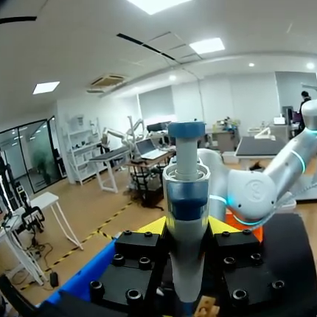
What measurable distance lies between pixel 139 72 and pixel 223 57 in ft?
7.052

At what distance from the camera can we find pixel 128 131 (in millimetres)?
3525

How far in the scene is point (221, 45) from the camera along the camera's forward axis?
221.6 centimetres

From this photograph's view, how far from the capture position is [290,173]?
301mm

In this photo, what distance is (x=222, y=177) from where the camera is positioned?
0.968 feet

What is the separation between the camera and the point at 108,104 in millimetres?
5436

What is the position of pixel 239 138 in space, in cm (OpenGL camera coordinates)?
(231.2, 59.8, -407.2)

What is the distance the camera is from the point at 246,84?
398.3 centimetres

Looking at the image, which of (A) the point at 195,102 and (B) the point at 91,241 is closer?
(B) the point at 91,241

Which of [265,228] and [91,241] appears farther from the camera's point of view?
[91,241]

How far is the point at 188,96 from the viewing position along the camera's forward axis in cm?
514.3

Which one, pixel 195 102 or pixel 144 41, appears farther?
pixel 195 102

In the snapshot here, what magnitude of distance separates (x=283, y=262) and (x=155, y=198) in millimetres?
2351

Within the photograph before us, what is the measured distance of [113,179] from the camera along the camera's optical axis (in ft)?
10.310

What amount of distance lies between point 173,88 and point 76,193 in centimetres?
468.1

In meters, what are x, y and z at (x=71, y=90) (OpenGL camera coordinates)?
(-2.494, 1.849, -3.589)

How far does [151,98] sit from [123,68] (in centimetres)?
290.7

